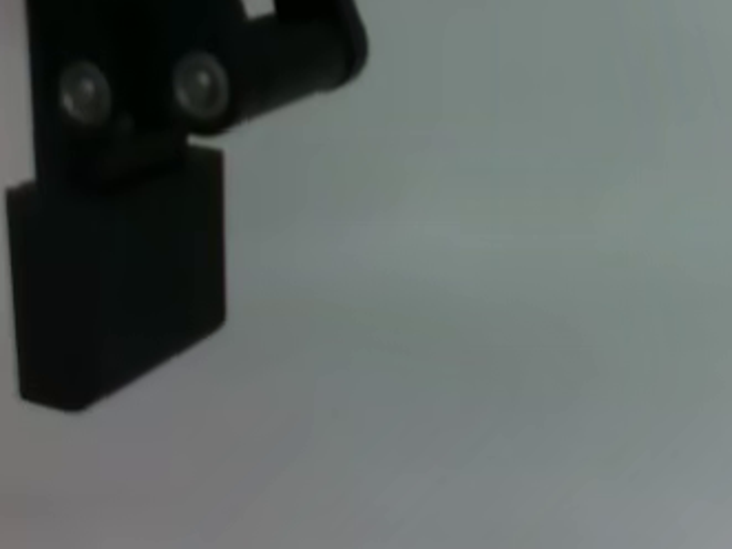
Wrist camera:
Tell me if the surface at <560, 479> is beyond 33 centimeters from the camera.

No

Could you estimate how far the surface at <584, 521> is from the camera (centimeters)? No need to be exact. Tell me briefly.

Estimated at 19 centimeters.

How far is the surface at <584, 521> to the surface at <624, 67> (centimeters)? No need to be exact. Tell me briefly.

Roughly 7 centimeters in a straight line.

